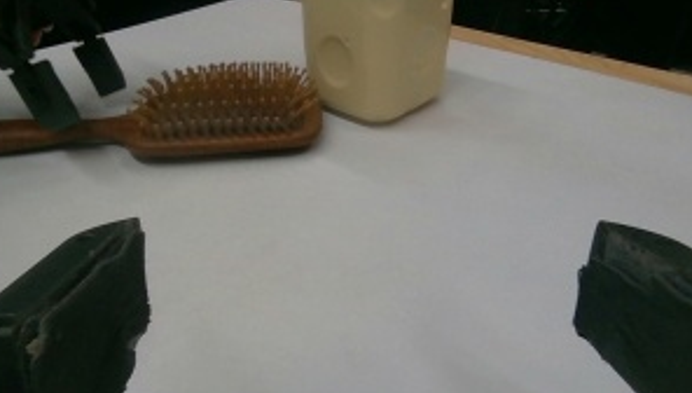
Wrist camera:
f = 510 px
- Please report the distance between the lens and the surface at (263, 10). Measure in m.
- 0.599m, roughly.
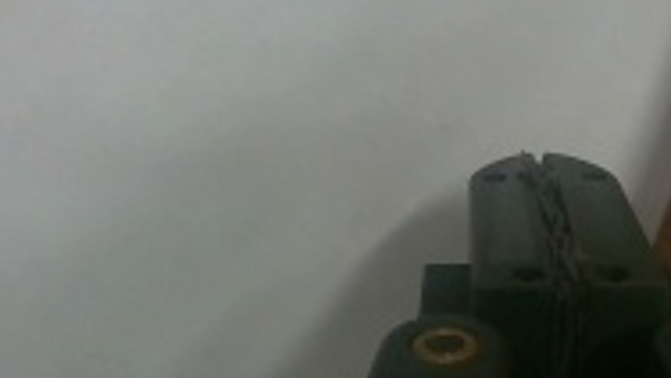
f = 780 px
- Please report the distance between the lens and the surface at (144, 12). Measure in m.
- 0.129m, roughly.
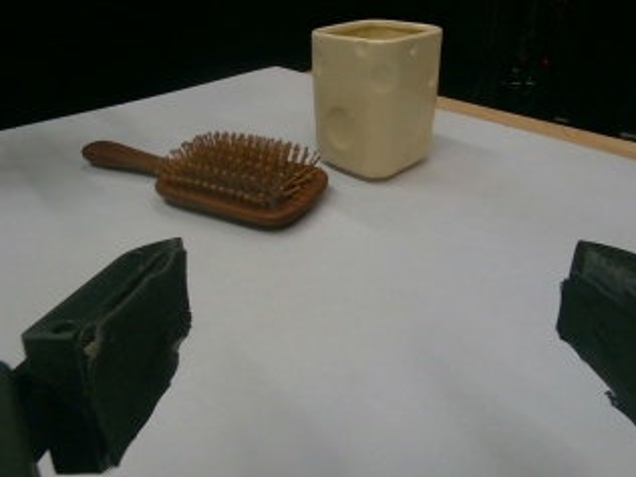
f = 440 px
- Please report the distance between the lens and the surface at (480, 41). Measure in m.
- 1.495m, roughly.
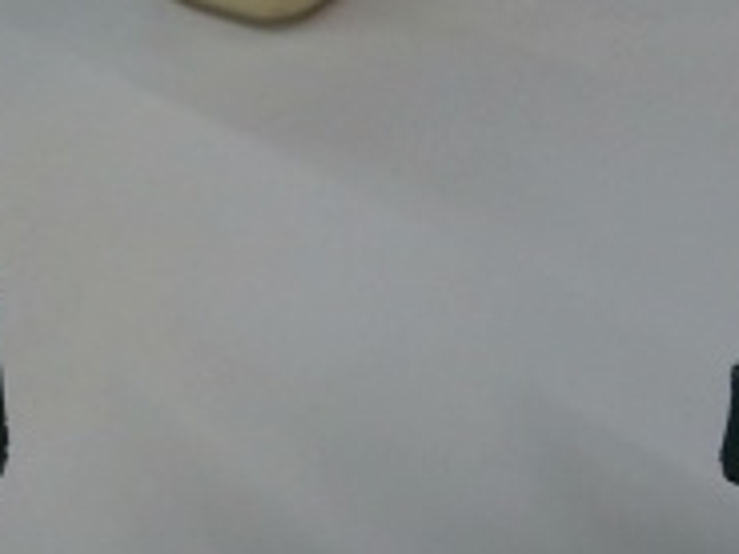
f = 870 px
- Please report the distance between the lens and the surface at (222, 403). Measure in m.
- 0.201m, roughly.
